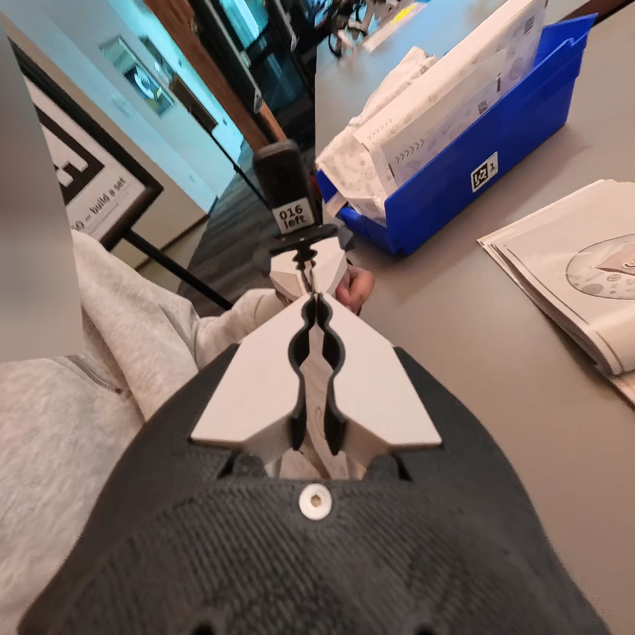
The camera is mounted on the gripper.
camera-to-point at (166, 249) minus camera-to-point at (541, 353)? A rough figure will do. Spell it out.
Four hundred three centimetres

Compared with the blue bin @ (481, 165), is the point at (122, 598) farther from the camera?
No

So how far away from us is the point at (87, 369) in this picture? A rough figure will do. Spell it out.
Twenty-two centimetres

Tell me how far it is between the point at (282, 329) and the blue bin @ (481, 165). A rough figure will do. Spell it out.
Thirty-seven centimetres

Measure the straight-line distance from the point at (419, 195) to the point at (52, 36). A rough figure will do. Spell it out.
Four hundred sixty-two centimetres

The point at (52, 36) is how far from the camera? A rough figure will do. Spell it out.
Two hundred seventy-three centimetres

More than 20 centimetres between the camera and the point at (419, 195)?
Yes

